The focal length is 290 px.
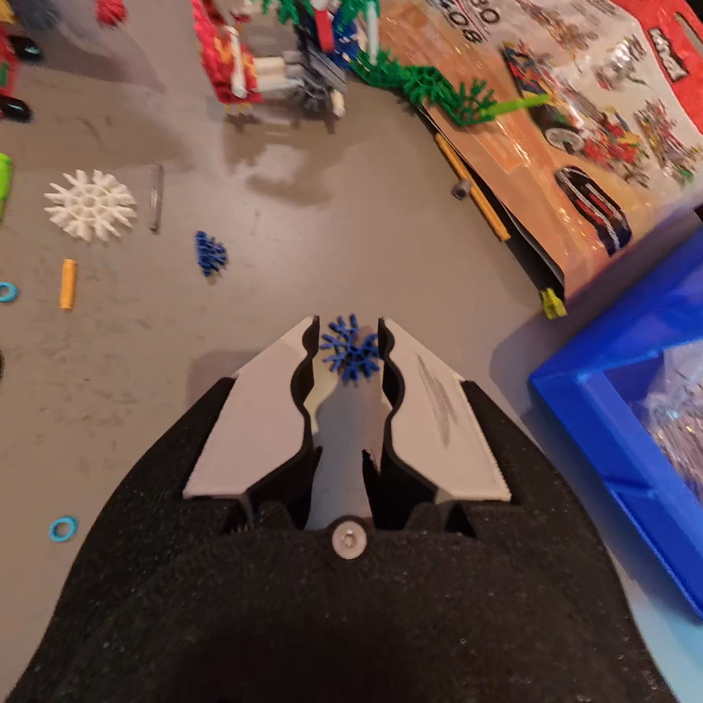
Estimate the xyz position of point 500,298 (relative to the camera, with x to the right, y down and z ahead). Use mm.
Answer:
(99, -35, 196)

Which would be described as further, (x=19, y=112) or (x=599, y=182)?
(x=599, y=182)

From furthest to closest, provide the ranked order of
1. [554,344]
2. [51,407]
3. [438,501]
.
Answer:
[554,344]
[51,407]
[438,501]

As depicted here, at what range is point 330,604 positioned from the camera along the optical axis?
4.4cm

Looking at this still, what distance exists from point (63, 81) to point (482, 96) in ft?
0.832

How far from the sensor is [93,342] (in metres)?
0.147

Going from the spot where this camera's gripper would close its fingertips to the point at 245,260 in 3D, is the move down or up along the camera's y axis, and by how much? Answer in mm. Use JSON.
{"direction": "up", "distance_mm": 37}

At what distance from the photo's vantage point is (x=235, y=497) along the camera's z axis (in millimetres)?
62

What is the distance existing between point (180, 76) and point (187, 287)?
13.7cm

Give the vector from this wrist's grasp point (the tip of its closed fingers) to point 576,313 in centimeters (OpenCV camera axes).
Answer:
(15.6, -1.2, 5.2)

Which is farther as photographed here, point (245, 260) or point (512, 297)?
point (512, 297)

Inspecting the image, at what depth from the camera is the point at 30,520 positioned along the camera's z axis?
0.424ft

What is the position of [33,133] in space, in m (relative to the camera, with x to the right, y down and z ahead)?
(-0.172, -0.117, 0.159)

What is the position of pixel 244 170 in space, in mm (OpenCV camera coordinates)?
(-65, -109, 178)

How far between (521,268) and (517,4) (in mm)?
233

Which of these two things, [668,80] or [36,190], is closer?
[36,190]

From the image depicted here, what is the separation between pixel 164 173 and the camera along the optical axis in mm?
169

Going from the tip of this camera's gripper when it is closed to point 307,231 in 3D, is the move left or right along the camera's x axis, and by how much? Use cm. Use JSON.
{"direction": "left", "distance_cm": 2.7}

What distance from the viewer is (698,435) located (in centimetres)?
15.6

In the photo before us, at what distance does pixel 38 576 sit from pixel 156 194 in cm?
18.9

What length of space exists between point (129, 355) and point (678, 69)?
19.62 inches

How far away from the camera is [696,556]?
0.133 meters

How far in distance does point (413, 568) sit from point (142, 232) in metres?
0.195

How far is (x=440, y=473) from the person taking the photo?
67 mm

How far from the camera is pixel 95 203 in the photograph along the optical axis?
0.517ft

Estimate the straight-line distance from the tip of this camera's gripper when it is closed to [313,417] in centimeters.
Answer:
5.5

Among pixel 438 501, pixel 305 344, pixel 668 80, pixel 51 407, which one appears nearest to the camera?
pixel 438 501
